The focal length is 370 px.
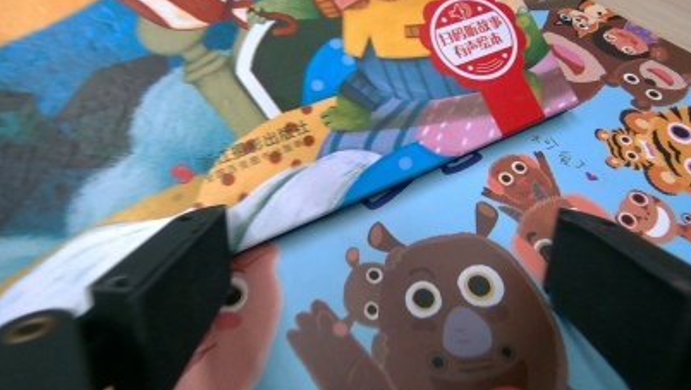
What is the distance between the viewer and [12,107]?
9.4cm

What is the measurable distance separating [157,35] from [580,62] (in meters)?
0.150

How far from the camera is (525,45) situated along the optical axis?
118mm

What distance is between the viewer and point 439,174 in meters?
0.117

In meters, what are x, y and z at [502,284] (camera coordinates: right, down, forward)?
(0.042, 0.024, 0.099)

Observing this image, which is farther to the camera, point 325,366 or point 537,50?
point 537,50

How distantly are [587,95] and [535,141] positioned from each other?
0.033 metres

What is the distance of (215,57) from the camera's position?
104mm

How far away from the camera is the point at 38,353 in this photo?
1.96 inches

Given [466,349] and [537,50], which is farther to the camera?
[537,50]

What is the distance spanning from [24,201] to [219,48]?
0.061 meters

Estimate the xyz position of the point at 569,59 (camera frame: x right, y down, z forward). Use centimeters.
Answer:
(8.8, -5.3, 14.5)

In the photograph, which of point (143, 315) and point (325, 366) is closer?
point (143, 315)

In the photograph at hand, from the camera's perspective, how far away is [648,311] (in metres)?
0.060

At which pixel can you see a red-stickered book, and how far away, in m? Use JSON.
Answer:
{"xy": [391, 85], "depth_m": 0.107}

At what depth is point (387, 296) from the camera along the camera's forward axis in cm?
9.7

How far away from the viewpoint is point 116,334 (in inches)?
2.30

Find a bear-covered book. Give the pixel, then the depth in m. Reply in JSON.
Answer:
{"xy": [451, 306], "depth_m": 0.096}

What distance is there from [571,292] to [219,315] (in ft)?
0.271
